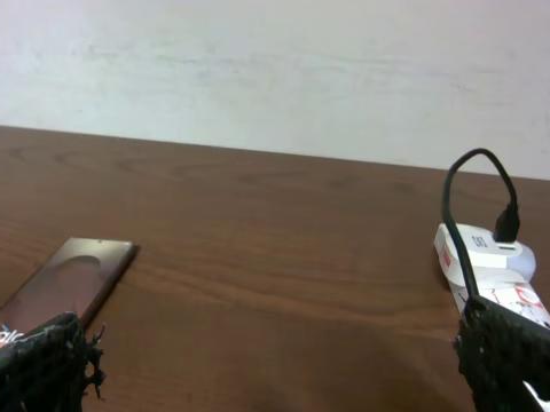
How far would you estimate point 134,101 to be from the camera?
23.83 inches

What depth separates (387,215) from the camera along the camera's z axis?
1.487ft

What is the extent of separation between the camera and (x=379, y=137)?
0.574 metres

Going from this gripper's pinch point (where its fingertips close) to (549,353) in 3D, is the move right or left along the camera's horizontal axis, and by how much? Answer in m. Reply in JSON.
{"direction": "right", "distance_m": 0.052}

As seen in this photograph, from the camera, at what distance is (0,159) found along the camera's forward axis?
0.556 metres

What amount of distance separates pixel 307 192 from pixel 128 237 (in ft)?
0.757

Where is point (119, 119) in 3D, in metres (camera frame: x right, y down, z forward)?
(-0.267, -0.149, 0.627)

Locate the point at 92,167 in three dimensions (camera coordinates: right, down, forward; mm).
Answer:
(-272, -57, 542)

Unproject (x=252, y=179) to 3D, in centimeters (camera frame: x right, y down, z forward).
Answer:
(-3.2, -3.8, 52.6)

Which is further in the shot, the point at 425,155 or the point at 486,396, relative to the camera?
the point at 425,155

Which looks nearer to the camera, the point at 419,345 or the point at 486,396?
the point at 486,396

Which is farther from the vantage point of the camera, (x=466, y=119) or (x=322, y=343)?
(x=466, y=119)

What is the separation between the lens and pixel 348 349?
0.935ft

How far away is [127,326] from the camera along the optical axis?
0.296m

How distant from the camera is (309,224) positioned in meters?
0.431

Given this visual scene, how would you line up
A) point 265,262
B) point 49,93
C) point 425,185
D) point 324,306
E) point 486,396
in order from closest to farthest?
point 486,396
point 324,306
point 265,262
point 425,185
point 49,93

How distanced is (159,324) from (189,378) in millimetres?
57

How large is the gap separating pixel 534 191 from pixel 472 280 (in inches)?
12.07

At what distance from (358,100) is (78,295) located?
0.442 m

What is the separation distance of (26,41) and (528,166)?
80.7cm

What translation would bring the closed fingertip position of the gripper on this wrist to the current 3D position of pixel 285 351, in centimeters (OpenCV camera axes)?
(1.2, 7.6, 18.7)

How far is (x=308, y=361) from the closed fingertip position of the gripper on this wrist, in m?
0.200

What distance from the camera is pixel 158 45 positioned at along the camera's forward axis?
554 millimetres

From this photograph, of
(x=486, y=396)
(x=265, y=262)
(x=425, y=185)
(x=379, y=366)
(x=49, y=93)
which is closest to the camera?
(x=486, y=396)

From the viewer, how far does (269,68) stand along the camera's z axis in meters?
0.546

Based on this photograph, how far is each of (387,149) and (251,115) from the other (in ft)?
0.719

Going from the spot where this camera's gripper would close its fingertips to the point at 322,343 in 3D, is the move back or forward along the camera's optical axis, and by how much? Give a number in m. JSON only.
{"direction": "forward", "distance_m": 0.194}
